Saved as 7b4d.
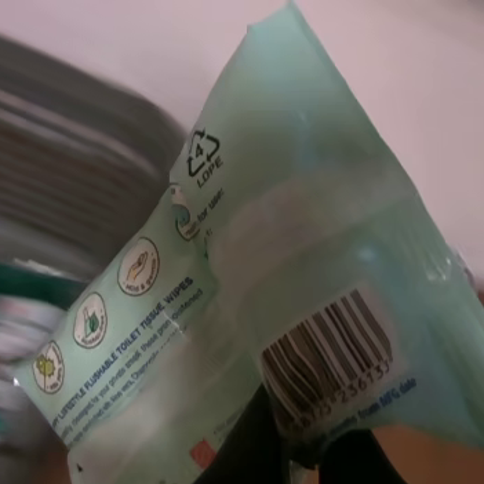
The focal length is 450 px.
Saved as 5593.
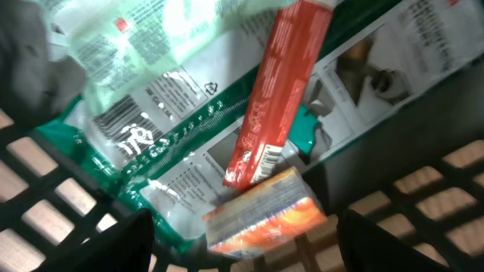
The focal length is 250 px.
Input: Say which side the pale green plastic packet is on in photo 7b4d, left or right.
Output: Right.
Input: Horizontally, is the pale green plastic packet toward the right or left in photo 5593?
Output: Left.
